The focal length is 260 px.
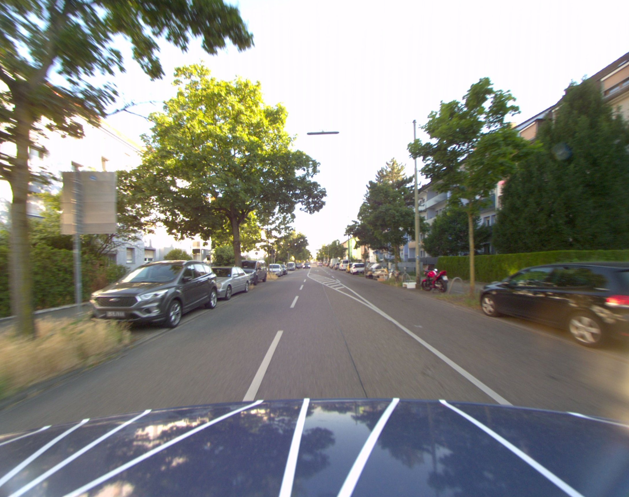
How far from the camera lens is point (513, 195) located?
1570 cm

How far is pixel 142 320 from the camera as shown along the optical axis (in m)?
5.54

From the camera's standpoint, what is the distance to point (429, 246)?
2542cm

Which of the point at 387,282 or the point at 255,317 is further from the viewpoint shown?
the point at 387,282

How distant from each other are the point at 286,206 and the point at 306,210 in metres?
4.50

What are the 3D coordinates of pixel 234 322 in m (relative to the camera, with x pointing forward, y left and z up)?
(7.46, 2.35, -2.14)

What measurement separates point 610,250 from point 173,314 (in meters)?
17.8

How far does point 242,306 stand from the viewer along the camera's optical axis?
10042 mm

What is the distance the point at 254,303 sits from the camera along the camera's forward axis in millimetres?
10765

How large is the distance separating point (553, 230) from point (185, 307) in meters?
16.1

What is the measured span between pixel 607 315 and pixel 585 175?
11982mm

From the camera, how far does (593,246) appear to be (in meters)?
12.4

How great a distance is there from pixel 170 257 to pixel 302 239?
38.0 meters

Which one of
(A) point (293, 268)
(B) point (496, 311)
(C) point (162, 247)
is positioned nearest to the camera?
(B) point (496, 311)

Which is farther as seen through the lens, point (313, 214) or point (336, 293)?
point (313, 214)

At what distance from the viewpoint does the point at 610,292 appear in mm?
4439

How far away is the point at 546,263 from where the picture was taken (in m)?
11.5

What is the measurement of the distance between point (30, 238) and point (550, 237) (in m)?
24.4

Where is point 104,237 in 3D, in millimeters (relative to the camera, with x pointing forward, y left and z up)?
(4880, 3962, 203)

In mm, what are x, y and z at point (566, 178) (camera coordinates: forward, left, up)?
(12575, -11346, 3099)

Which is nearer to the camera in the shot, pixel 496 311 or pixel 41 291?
pixel 496 311

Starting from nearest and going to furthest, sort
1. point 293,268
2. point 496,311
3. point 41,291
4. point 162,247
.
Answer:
point 496,311
point 41,291
point 162,247
point 293,268

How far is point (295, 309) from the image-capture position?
30.1 feet
